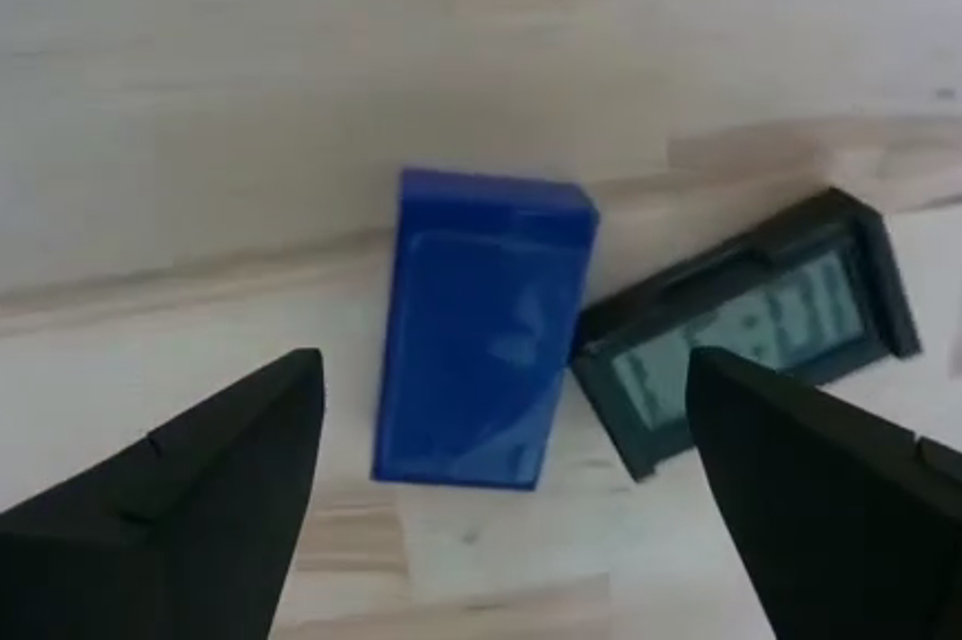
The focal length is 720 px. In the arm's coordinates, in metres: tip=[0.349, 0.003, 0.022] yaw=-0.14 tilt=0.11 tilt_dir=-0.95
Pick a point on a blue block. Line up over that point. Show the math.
Blue block: at (495, 238)
Spot straight below the gripper: (496, 318)
Error right in the picture ≈ -0.001 m
Error up in the picture ≈ 0.015 m
Picture right, in the arm's axes = (cos(yaw), sin(yaw)) = (cos(-0.14), sin(-0.14)) = (0.990, -0.140)
Picture up, in the arm's axes = (-sin(yaw), cos(yaw)) = (0.140, 0.990)
Move = error right * picture right + error up * picture up = -0.001 * (0.990, -0.140) + 0.015 * (0.140, 0.990) = (0.001, 0.015) m
New position = tip + move = (0.349, 0.003) + (0.001, 0.015) = (0.350, 0.018) m
Length of the move = sqrt(0.001^2 + 0.015^2) = 0.015 m
Lined up before the move (within 0.02 m)? 0.015 < 0.02, so yes
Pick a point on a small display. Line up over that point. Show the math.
Small display: at (790, 320)
Spot straight below the gripper: (496, 318)
Error right in the picture ≈ 0.054 m
Error up in the picture ≈ -0.004 m
Picture right, in the arm's axes = (cos(yaw), sin(yaw)) = (cos(-0.14), sin(-0.14)) = (0.990, -0.140)
Picture up, in the arm's axes = (-sin(yaw), cos(yaw)) = (0.140, 0.990)
Move = error right * picture right + error up * picture up = 0.054 * (0.990, -0.140) + (-0.004) * (0.140, 0.990) = (0.053, -0.012) m
New position = tip + move = (0.349, 0.003) + (0.053, -0.012) = (0.402, -0.009) m
Length of the move = sqrt(0.053^2 + (-0.012)^2) = 0.054 m
Lined up before the move (within 0.02 m)? 0.054 >= 0.02, so no
